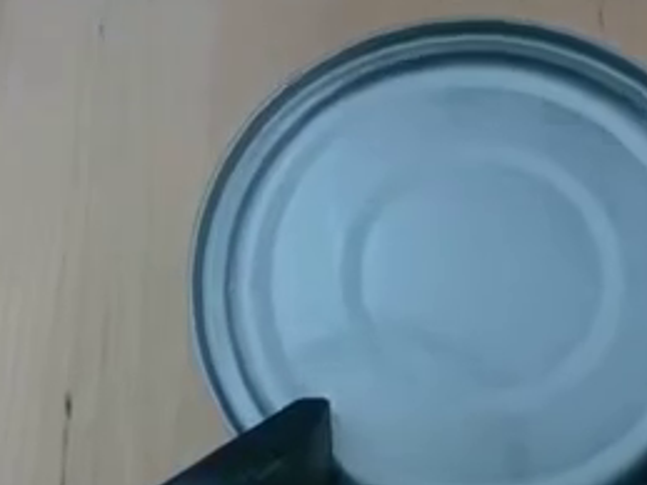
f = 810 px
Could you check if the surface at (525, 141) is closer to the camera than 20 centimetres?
Yes.

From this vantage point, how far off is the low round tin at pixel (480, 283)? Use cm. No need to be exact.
11 centimetres.

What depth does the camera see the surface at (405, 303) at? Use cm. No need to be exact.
11 centimetres.

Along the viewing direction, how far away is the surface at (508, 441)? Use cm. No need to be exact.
10 centimetres.

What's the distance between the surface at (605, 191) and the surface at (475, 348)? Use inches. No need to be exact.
1 inch.

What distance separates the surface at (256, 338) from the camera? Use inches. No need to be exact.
5 inches.

